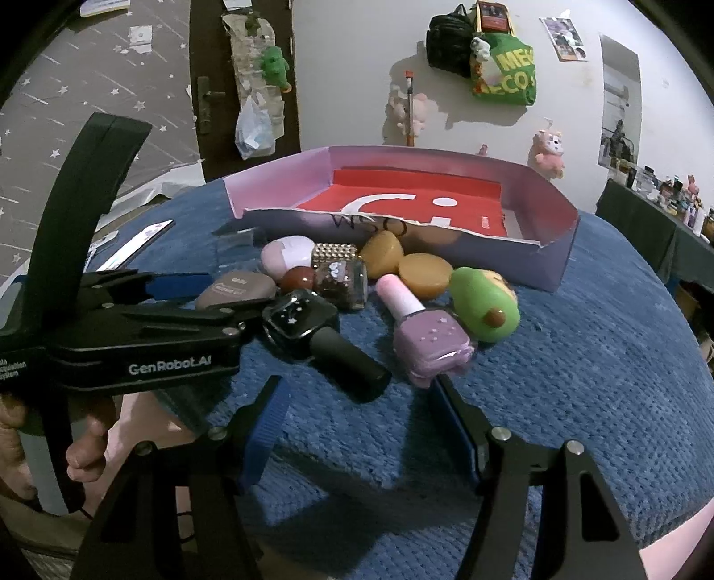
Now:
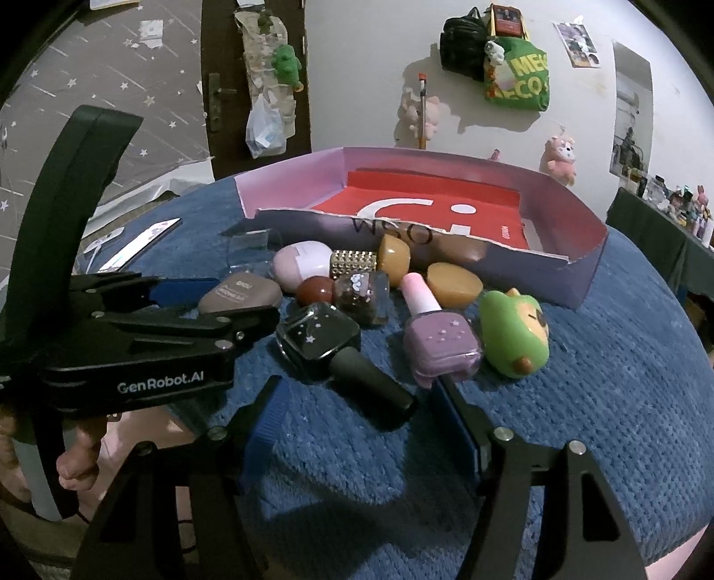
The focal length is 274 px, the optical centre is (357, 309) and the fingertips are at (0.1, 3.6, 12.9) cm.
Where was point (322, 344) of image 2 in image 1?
[303, 325]
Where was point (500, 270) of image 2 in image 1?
[477, 258]
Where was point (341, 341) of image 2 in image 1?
[320, 321]
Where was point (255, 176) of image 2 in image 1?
[244, 176]
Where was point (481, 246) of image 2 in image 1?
[459, 236]
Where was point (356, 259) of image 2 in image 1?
[336, 250]
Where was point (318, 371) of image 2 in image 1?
[301, 352]
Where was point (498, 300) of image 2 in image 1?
[465, 272]
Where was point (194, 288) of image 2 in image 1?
[188, 282]
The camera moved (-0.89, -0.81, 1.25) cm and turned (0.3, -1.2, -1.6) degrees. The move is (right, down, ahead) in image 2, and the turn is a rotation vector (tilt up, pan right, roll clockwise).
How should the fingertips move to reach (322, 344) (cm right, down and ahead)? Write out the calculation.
Same point in image 1: (303, 325)
Lens distortion: small
Corrected for the turn = (303, 325) rotated by (-0.3, 1.2, 1.6) degrees = (308, 325)
Shift in y = 325 − 344 = -19 px
Pixels from centre = 325 − 309 = 16 px
Depth = (focal length × move down − pixels from centre × move ahead) ÷ shift = (274 × (-0.81) − 16 × 1.25) ÷ (-19) = (-221.94 − 20) ÷ (-19) = -241.94 ÷ (-19) = 12.7 cm
Right of the camera = (x − centre x) × depth ÷ focal length = (322 − 357) × 12.7 ÷ 274 = -1.6 cm
Down from the camera = (y − centre y) × depth ÷ focal length = (344 − 309) × 12.7 ÷ 274 = 1.6 cm
From the fingertips = (right, down, depth) − fingertips = (-1.6, 1.6, 12.7) − (0.1, 3.6, 12.9) = (-1.7, -2.0, -0.2) cm
Would the fingertips close on that exact spot? no
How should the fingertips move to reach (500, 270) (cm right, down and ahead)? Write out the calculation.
Same point in image 1: (477, 258)
Lens distortion: too large to triangulate
Depth ≈ 17.1 cm
Right of the camera ≈ 9.9 cm
Down from the camera ≈ -2.7 cm
From the fingertips = (right, down, depth) − fingertips = (9.9, -2.7, 17.1) − (0.1, 3.6, 12.9) = (9.8, -6.3, 4.2) cm
Would the fingertips close on that exact spot? no
